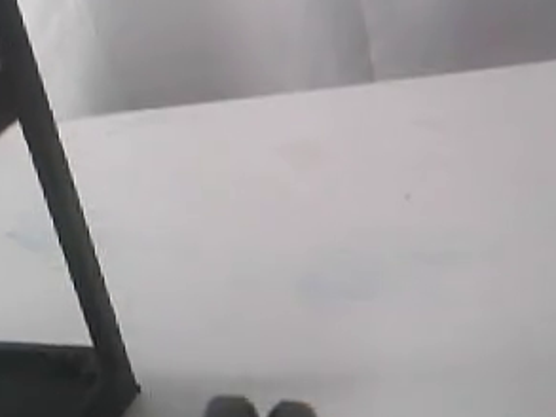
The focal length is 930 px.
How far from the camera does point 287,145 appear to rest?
67.2 centimetres

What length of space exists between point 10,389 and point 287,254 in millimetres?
170

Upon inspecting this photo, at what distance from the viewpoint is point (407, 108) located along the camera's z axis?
68.7 cm

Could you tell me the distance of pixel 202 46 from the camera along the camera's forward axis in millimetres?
820

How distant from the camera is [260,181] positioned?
62.9cm

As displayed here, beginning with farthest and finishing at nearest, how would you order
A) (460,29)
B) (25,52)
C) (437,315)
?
(460,29), (437,315), (25,52)

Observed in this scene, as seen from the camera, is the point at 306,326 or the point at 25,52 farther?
the point at 306,326

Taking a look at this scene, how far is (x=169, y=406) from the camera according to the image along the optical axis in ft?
1.435

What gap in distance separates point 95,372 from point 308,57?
17.06 inches

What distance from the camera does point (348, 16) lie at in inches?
31.14

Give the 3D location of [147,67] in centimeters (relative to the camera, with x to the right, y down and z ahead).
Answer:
(-11.7, -12.7, 83.7)

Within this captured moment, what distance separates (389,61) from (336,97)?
9.9 centimetres

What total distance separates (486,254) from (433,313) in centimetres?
5.8

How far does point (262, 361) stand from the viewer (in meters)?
0.455

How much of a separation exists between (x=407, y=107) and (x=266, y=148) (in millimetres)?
108

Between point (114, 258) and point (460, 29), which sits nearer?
point (114, 258)

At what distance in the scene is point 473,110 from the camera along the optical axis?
0.663m

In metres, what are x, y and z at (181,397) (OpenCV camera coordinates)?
(-0.046, 0.090, 0.442)

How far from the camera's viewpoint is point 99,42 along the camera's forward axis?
2.727 ft

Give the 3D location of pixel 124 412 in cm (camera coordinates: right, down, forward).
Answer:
(-7.3, 9.6, 44.0)

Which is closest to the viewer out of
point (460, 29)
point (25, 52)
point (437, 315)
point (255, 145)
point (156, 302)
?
point (25, 52)

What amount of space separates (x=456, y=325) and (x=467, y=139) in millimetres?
204

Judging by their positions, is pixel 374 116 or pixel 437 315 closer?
pixel 437 315
